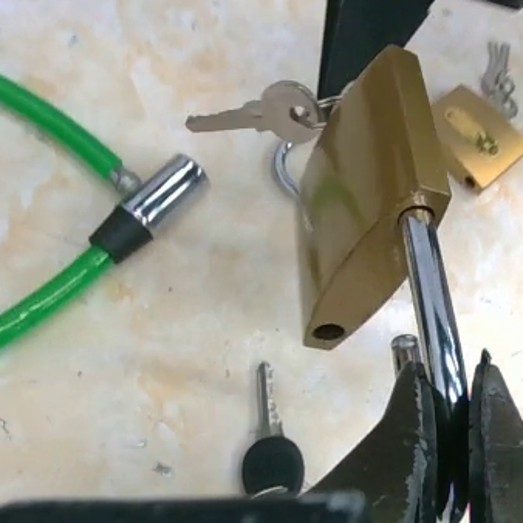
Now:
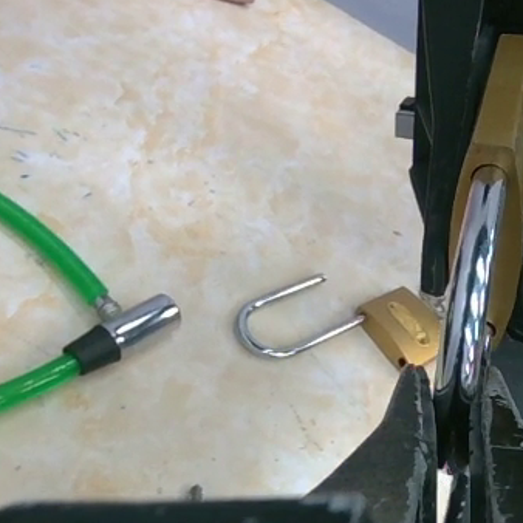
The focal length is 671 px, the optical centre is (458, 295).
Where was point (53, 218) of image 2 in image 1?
[42, 79]
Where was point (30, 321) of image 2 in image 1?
[49, 210]
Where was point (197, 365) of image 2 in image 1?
[239, 227]
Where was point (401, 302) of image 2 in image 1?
[461, 106]
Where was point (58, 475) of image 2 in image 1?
[121, 374]
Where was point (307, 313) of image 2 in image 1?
hidden
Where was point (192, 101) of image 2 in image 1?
out of view
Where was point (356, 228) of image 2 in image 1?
hidden
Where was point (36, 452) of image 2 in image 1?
[93, 354]
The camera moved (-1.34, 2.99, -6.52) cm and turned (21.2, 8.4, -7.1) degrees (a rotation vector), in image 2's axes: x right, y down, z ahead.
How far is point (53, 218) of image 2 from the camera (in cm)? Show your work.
Same point in image 1: (42, 79)
Lens distortion: too large to triangulate
Estimated depth ≈ 38.2 cm
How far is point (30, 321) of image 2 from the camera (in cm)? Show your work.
Same point in image 1: (49, 210)
Lens distortion: too large to triangulate
Estimated depth ≈ 33.9 cm
